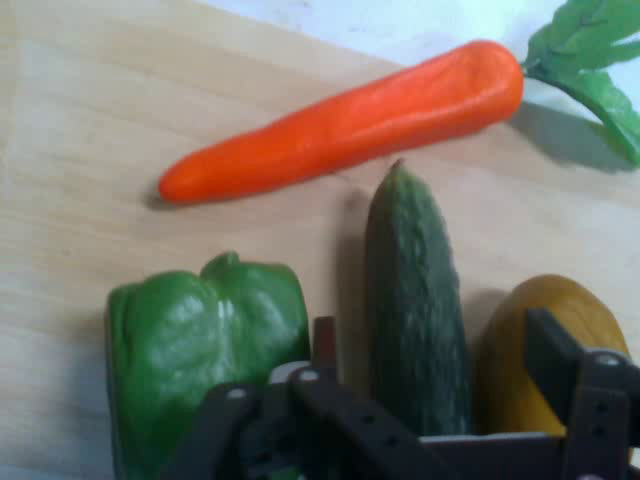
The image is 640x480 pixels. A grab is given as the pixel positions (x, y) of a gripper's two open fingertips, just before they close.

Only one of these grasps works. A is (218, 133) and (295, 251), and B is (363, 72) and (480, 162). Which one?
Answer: B

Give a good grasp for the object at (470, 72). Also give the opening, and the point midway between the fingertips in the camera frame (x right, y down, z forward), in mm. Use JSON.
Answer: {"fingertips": [[320, 91], [361, 188]], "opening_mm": 51, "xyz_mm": [9, -46, 279]}

